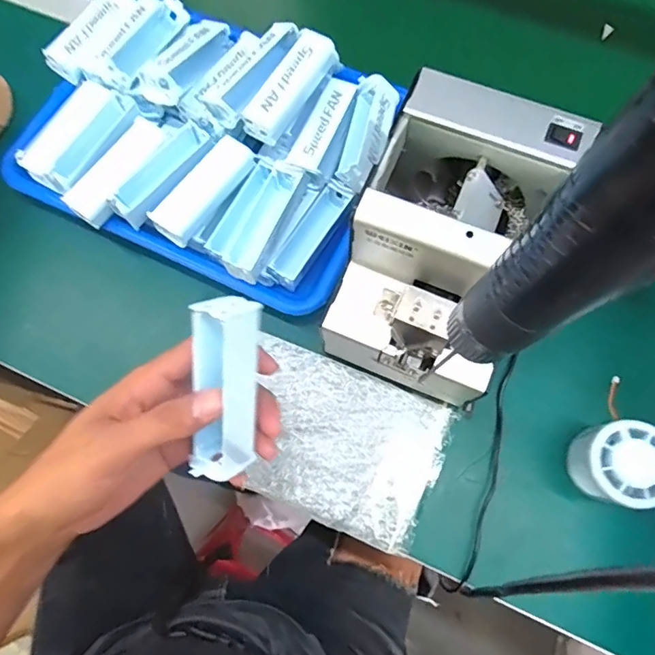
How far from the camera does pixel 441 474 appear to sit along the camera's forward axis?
1.284 feet

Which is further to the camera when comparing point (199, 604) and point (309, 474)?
point (199, 604)

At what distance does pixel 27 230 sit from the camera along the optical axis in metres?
0.50

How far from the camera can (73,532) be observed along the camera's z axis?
0.945 ft

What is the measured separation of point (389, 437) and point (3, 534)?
26.5cm

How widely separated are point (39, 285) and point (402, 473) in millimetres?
419

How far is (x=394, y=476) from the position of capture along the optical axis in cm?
39.1

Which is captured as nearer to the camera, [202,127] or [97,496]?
[97,496]

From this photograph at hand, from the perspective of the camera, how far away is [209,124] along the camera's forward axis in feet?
1.40

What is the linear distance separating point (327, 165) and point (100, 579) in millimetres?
534

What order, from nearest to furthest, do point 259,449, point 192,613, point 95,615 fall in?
point 259,449 < point 192,613 < point 95,615

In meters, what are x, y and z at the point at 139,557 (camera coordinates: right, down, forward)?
(-0.229, 0.280, 0.595)

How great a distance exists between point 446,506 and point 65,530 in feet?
0.88

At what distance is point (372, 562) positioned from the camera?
1.831 feet

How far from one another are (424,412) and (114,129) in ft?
1.19

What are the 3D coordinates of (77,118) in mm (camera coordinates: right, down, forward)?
(-230, -192, 448)

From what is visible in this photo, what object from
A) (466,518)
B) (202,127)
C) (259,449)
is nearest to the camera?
(259,449)

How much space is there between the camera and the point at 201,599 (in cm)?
52.0

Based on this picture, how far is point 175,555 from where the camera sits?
0.61m

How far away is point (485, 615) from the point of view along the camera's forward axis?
1.02 metres

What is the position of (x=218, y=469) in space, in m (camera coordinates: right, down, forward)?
(-0.063, 0.082, 0.282)

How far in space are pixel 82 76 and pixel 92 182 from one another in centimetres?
12.6

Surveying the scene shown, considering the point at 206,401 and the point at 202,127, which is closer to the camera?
the point at 206,401
